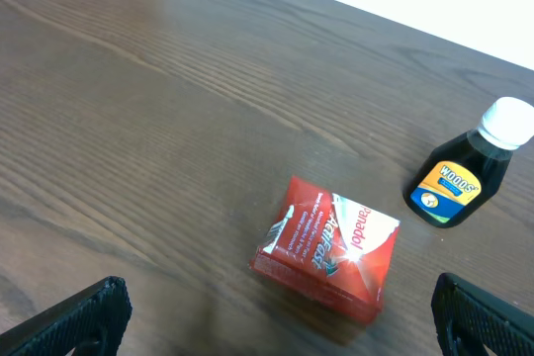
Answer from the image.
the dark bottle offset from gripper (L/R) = 134 mm right.
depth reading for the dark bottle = 234 mm.
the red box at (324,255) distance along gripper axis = 89 mm.
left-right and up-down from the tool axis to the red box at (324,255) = 33 mm right / 60 mm down.
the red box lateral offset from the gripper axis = 33 mm right.
